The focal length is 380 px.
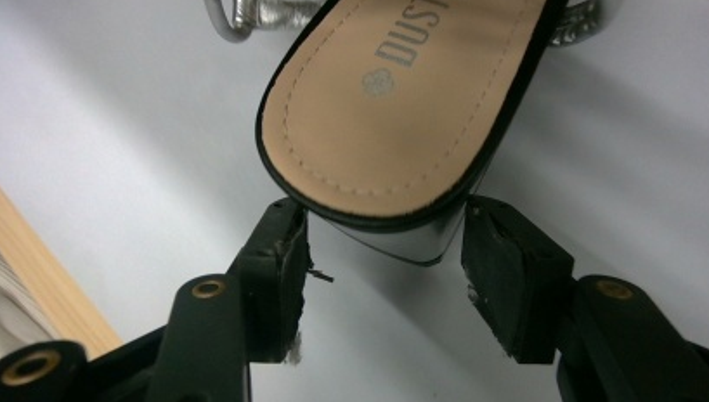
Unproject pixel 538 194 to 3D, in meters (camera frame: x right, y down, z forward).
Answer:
(0.064, -0.002, 0.132)

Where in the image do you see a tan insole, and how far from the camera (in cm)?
(403, 103), 10.3 cm

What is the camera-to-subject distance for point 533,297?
69mm

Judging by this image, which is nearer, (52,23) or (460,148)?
(460,148)

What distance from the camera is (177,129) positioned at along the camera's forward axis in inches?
6.48

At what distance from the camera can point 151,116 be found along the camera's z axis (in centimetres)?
16.9

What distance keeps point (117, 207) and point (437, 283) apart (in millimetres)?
138

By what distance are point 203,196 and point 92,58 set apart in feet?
0.326

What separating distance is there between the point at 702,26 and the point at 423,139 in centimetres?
11.9

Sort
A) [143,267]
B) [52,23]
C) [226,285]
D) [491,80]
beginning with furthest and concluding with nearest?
[52,23], [143,267], [491,80], [226,285]

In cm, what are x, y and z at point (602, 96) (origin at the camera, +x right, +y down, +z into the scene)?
(8.9, -3.8, 13.4)

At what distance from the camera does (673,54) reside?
0.435 feet

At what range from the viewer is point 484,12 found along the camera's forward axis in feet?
0.358

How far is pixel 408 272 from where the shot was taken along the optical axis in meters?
0.134

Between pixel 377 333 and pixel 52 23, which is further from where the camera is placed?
pixel 52 23

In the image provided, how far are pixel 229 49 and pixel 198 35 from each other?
19 mm

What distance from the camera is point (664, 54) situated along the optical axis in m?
0.133

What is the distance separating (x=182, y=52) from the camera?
0.173 meters
